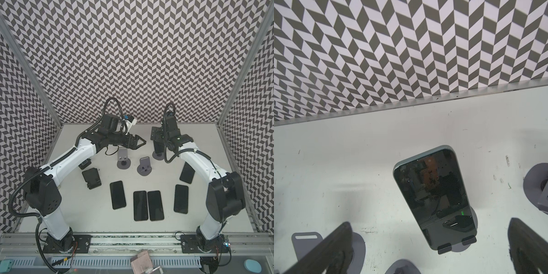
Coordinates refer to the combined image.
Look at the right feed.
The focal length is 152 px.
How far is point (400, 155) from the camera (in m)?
0.365
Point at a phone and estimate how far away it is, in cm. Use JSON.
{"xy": [434, 197], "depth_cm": 17.6}
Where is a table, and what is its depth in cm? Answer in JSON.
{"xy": [332, 166], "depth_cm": 39.8}
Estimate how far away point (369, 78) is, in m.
0.371
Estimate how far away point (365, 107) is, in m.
0.460
